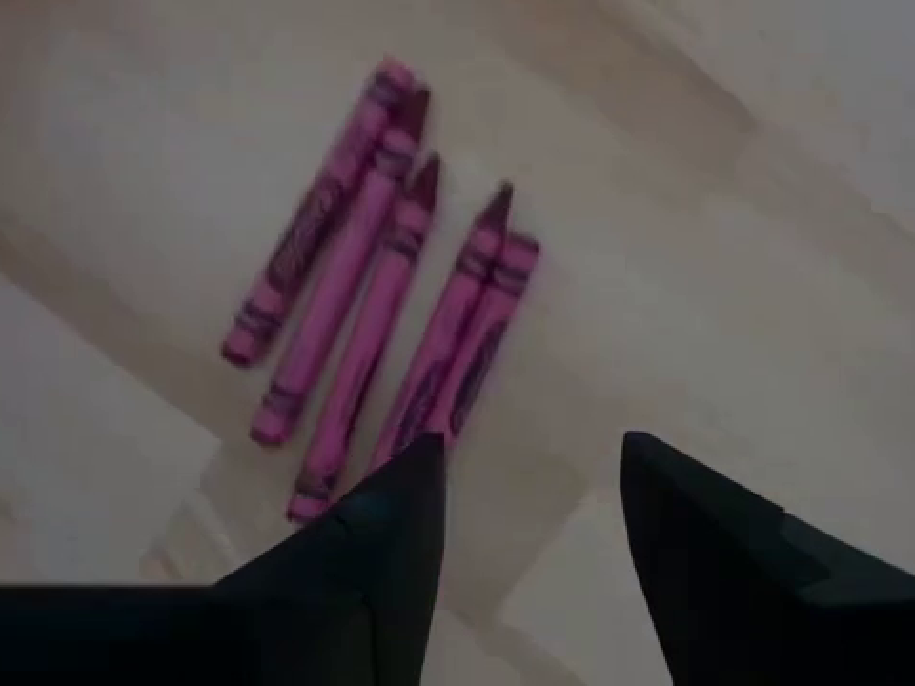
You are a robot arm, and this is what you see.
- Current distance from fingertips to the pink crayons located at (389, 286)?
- 5.7cm
